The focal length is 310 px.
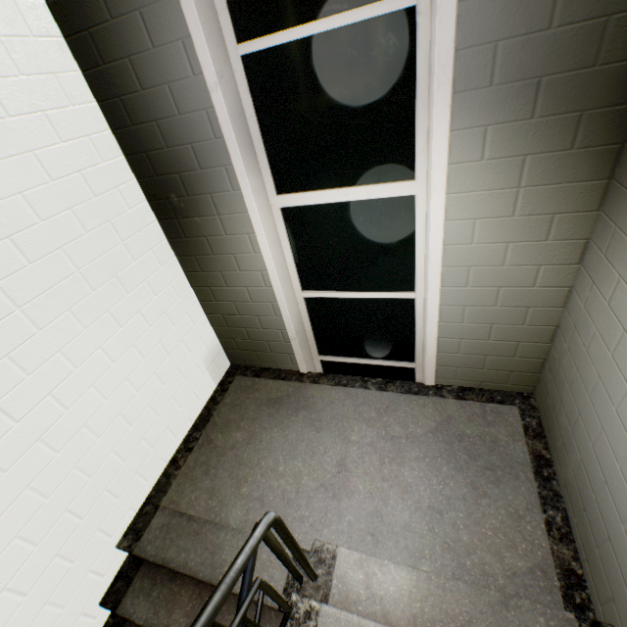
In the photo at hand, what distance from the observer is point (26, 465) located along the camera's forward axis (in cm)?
180

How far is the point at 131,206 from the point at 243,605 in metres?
2.52

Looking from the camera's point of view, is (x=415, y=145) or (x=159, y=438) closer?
(x=415, y=145)

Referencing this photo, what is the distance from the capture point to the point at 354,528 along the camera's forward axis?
2133mm

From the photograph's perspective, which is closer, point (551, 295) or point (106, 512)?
point (551, 295)

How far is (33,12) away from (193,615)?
3.80m

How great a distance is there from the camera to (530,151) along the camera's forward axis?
5.33 ft

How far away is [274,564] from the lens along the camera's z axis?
206 centimetres

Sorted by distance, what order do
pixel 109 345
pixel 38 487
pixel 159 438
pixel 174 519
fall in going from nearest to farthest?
pixel 38 487 < pixel 109 345 < pixel 174 519 < pixel 159 438

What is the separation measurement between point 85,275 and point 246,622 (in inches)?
83.4

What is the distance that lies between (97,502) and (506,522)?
2.76 metres

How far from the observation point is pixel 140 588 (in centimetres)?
225

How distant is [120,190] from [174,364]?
1483mm

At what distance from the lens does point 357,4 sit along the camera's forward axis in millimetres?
1597

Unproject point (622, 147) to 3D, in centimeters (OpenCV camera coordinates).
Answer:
(149, -80, 151)

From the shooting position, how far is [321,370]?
3531 mm

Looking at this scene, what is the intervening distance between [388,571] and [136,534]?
1873 mm

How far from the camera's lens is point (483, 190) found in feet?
5.90

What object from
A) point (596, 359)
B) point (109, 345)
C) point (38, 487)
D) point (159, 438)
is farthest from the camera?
point (159, 438)

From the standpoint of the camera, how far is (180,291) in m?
2.89

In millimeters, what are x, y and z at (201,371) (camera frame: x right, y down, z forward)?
(-1141, 593, 3188)

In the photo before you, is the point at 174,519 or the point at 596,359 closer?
the point at 596,359

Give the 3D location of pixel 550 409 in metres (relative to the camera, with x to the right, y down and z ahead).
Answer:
(1.72, 0.70, 2.29)
